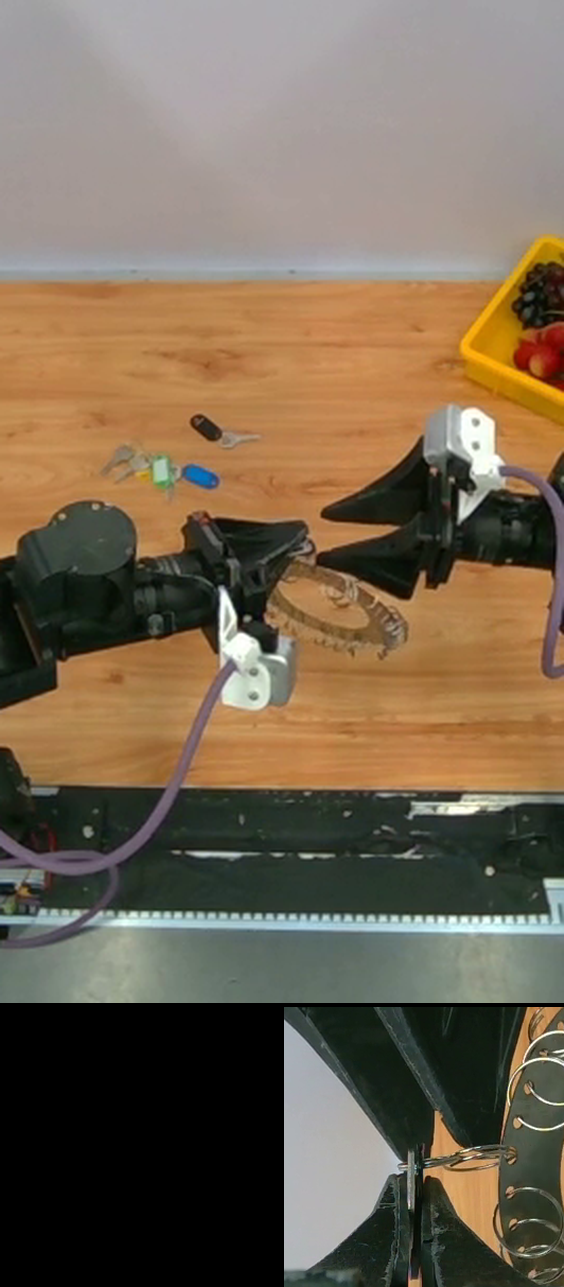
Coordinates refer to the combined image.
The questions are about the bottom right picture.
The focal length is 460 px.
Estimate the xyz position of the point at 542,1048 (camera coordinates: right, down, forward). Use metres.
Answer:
(0.037, -0.031, 0.142)

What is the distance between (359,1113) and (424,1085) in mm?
702

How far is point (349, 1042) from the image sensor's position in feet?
0.554

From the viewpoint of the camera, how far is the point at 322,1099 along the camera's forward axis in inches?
31.26

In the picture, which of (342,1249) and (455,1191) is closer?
(342,1249)

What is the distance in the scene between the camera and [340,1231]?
75.9 centimetres

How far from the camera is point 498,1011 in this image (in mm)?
143

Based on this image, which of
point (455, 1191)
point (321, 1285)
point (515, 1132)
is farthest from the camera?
point (455, 1191)

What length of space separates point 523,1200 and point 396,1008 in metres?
0.070

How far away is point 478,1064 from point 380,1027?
5.4 cm

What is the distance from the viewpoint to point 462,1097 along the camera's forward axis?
13.4 cm

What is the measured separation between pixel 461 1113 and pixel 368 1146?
0.694 meters

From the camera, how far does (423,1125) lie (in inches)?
7.01

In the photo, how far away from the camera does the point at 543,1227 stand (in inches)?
5.66

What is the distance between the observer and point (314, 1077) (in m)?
0.795

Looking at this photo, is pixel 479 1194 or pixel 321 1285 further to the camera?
pixel 479 1194

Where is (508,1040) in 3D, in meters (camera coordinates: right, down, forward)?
(0.026, -0.033, 0.142)
